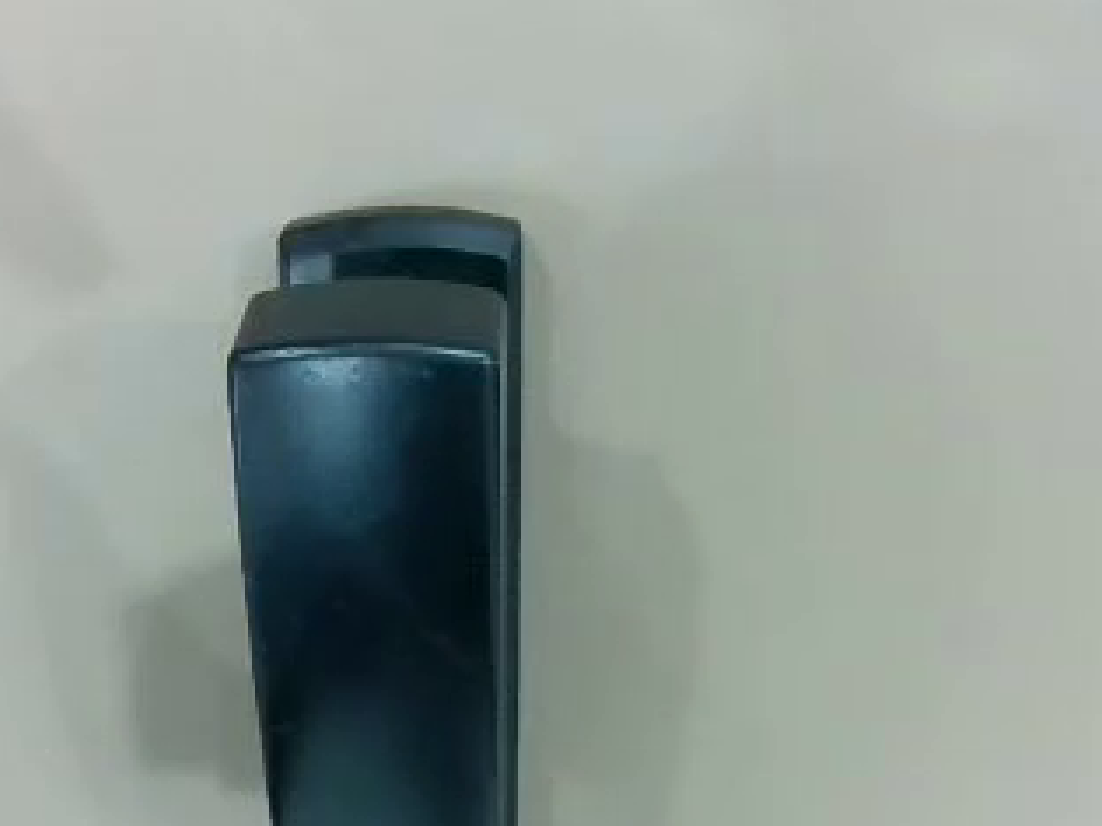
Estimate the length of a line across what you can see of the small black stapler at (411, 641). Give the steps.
Real span ≈ 2.9 cm
Edge pixels: (250, 640), (516, 643)
Apparent span = sqrt((516 - 250)^2 + (643 - 640)^2) = 266 px
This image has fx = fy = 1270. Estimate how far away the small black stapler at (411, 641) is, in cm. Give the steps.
Distance = focal length * real span / apparent span = 1270 * 2.9 / 266 = 13.8 cm
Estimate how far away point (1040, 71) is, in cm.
15.7
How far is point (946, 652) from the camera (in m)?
0.186
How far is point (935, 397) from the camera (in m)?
0.174
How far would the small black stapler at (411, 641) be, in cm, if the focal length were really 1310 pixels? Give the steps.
Distance = focal length * real span / apparent span = 1310 * 2.9 / 266 = 14.3 cm
